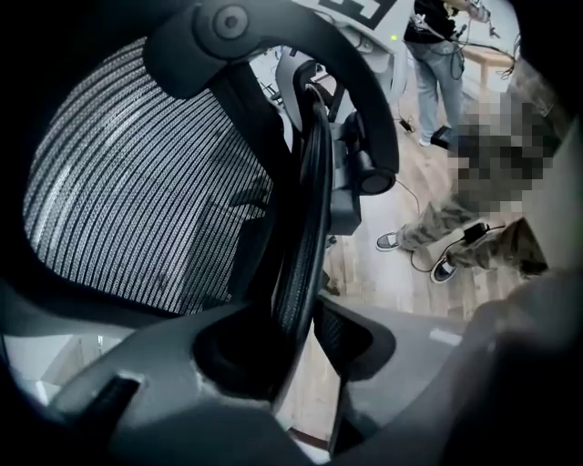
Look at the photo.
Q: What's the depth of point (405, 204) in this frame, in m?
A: It's about 0.78 m away.
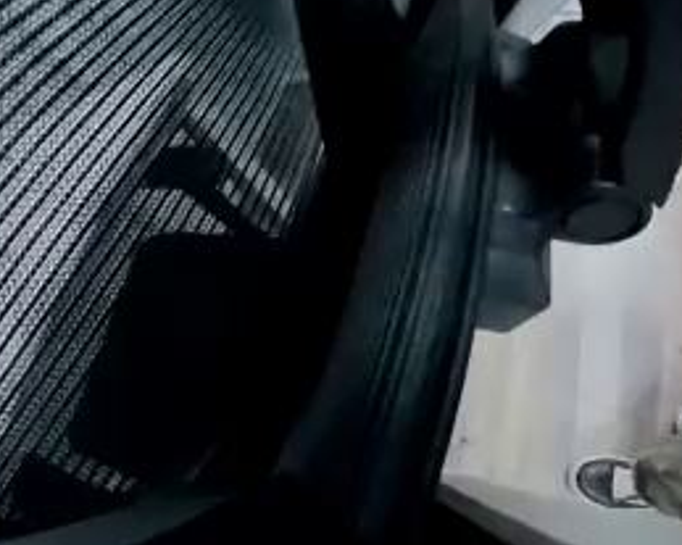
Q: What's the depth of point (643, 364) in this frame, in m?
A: It's about 0.77 m away.
